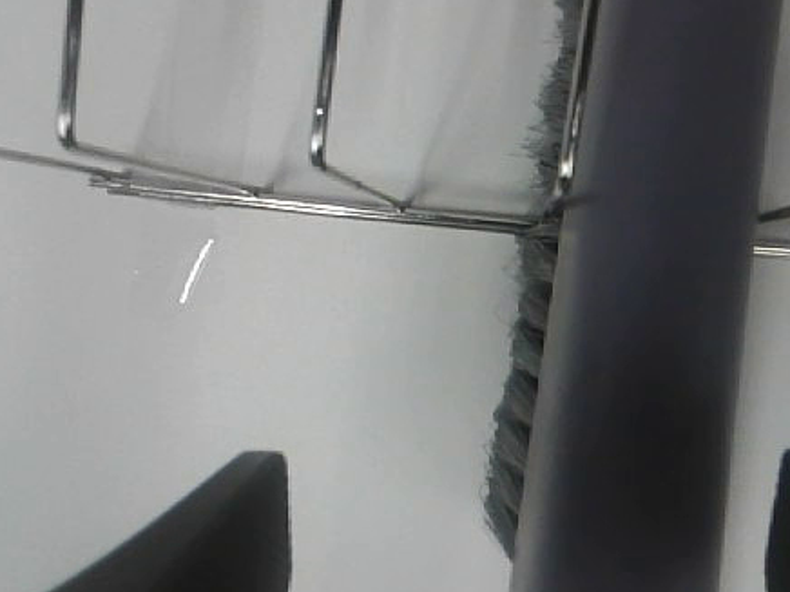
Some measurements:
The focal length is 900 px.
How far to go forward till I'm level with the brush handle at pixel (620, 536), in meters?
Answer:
0.014 meters.
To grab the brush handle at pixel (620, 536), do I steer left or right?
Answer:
Right.
